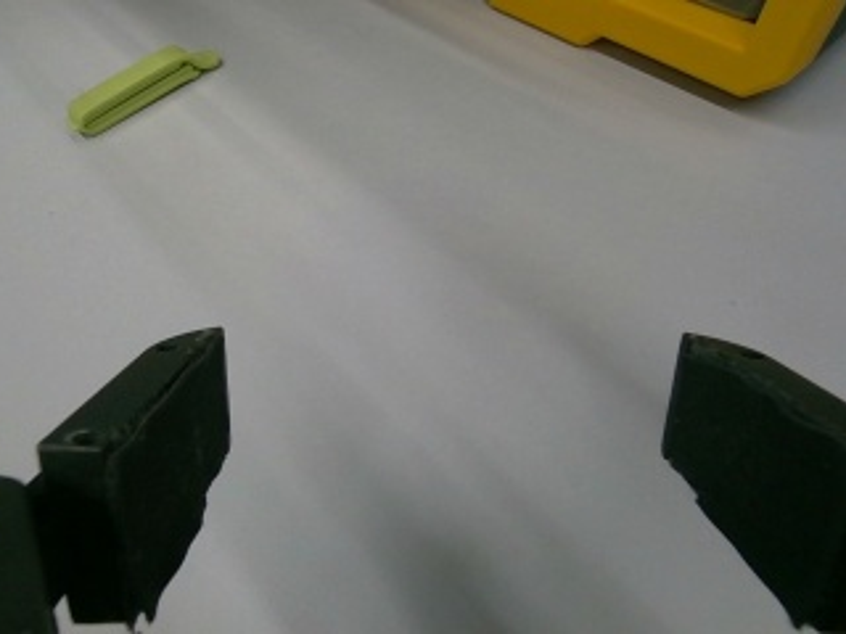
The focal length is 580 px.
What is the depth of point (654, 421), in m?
0.144
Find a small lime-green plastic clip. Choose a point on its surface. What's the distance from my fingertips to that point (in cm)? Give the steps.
Where the fingertips would meet: pixel (436, 350), depth: about 11.2 cm
Small lime-green plastic clip: pixel (170, 67), depth: about 23.6 cm
Ahead = object depth - fingertip depth = 23.6 - 11.2 = 12.4 cm
Right of the fingertips: about -10.0 cm
Down from the fingertips: about -11.0 cm
Distance = sqrt(ahead^2 + right^2 + down^2) = sqrt(12.4^2 + (-10.0)^2 + (-11.0)^2) = 19.4 cm
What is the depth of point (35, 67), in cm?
26.8
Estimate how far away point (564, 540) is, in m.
0.131
